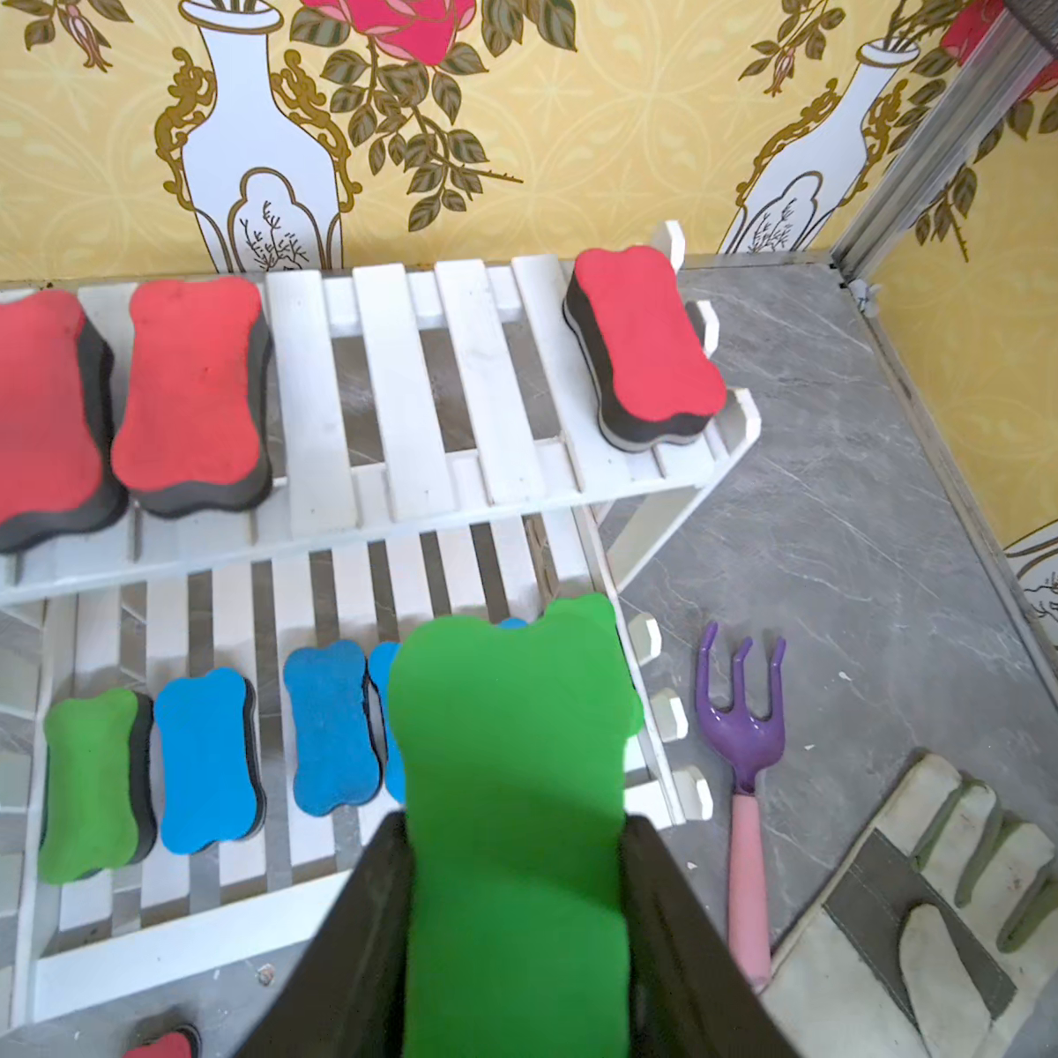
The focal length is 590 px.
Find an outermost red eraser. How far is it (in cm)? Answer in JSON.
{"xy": [193, 431], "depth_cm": 16.5}
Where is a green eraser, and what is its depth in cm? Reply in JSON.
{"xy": [99, 813], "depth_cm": 24.9}
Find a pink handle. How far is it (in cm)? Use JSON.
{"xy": [745, 923], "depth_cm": 38.6}
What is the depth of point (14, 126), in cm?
44.5
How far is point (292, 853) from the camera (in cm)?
27.0
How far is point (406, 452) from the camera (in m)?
0.196
